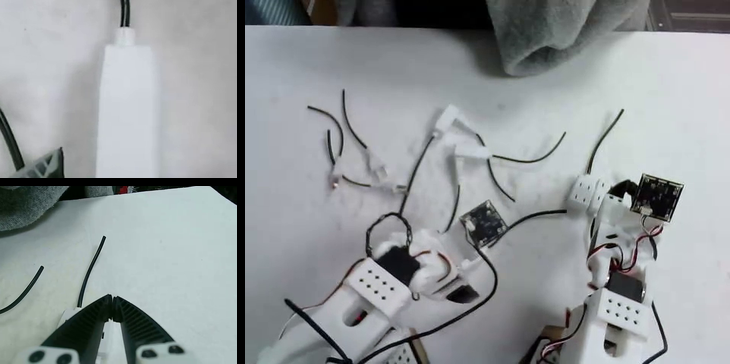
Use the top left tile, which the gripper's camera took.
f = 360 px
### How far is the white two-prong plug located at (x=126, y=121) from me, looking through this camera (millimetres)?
I'd say 134 mm.

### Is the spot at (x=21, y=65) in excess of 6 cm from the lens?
Yes.

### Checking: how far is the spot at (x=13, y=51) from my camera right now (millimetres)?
About 138 mm.

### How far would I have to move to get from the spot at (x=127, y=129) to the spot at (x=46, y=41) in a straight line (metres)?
I get 0.046 m.

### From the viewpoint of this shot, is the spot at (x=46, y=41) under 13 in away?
Yes.

